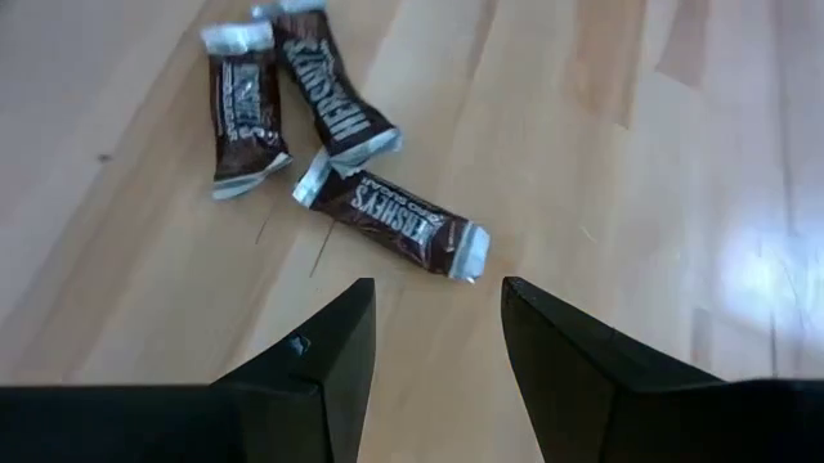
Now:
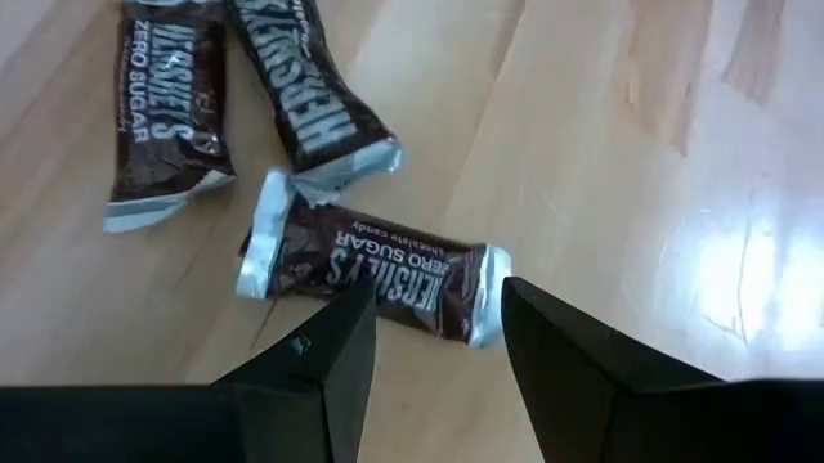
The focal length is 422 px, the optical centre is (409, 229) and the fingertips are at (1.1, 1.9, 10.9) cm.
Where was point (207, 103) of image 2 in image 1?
[271, 113]
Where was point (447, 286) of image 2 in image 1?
[436, 234]
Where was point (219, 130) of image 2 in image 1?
[279, 131]
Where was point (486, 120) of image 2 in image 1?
[465, 112]
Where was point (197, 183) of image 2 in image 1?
[269, 165]
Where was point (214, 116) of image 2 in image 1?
[275, 121]
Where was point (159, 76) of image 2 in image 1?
[240, 98]
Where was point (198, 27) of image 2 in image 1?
[261, 66]
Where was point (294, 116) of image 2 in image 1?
[327, 118]
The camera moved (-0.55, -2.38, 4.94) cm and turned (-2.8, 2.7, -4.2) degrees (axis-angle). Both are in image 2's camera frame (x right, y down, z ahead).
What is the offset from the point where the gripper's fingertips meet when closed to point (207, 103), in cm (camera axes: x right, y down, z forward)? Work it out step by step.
In image 1: (271, 113)
Lens distortion: small
Without the rotation = (271, 113) rotated by (2.8, -2.7, 4.2) degrees = (256, 77)
Shift in x = 256 − 207 = 49 px
Pixels from centre = 256 − 409 = -153 px
Depth = (focal length × move right − pixels from centre × move ahead) / shift = (422 × (-0.55) − (-153) × 4.94) / 49 = (-232.1 − (-755.82)) / 49 = 523.72 / 49 = 10.7 cm
Right of the camera = (x − centre x) × depth / focal length = (207 − 409) × 10.7 / 422 = -5.1 cm
Down from the camera = (y − centre y) × depth / focal length = (103 − 229) × 10.7 / 422 = -3.2 cm
Offset = (right, down, depth) − fingertips = (-5.1, -3.2, 10.7) − (1.1, 1.9, 10.9) = (-6.2, -5.1, -0.2) cm
Is that point where the fingertips would close? no
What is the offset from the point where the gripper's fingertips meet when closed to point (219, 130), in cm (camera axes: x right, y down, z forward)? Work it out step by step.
In image 1: (279, 131)
Lens distortion: small
Without the rotation = (279, 131) rotated by (2.8, -2.7, 4.2) degrees = (264, 97)
Shift in x = 264 − 219 = 45 px
Pixels from centre = 264 − 409 = -145 px
Depth = (focal length × move right − pixels from centre × move ahead) / shift = (422 × (-0.55) − (-145) × 4.94) / 45 = (-232.1 − (-716.3)) / 45 = 484.2 / 45 = 10.8 cm
Right of the camera = (x − centre x) × depth / focal length = (219 − 409) × 10.8 / 422 = -4.9 cm
Down from the camera = (y − centre y) × depth / focal length = (130 − 229) × 10.8 / 422 = -2.5 cm
Offset = (right, down, depth) − fingertips = (-4.9, -2.5, 10.8) − (1.1, 1.9, 10.9) = (-6.0, -4.4, -0.1) cm
Is that point where the fingertips would close? no
